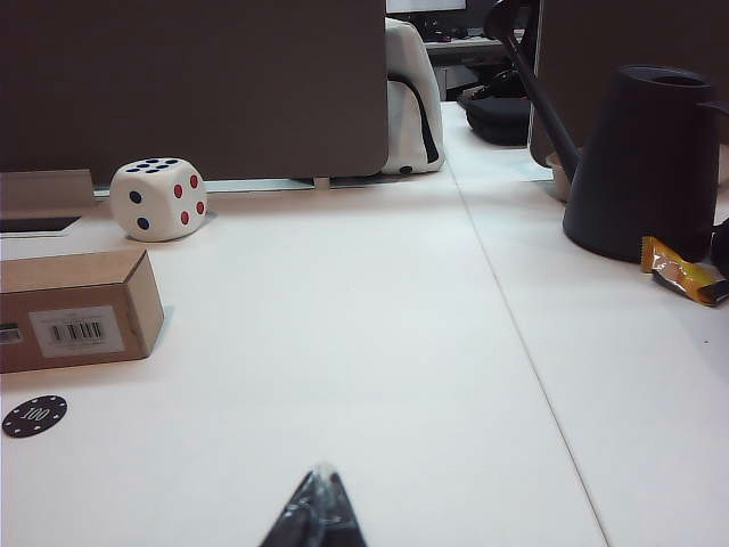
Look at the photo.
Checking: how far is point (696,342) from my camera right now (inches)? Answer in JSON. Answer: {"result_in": 16}
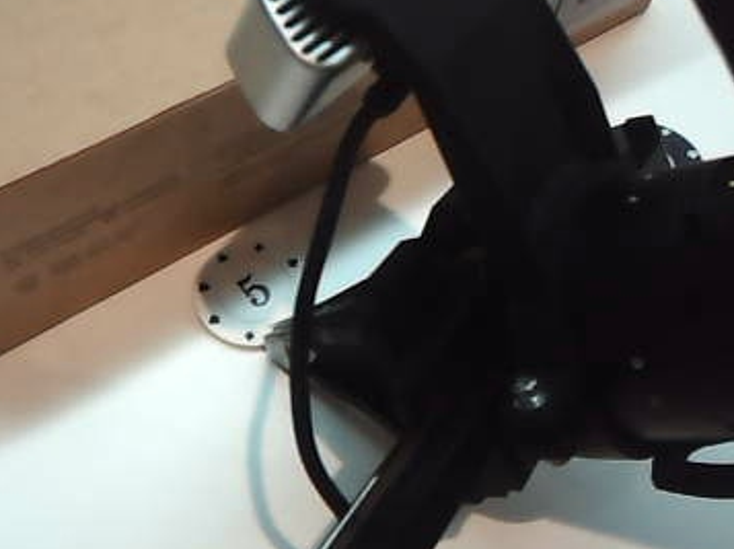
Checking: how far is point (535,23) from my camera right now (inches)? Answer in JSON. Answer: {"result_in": 8}
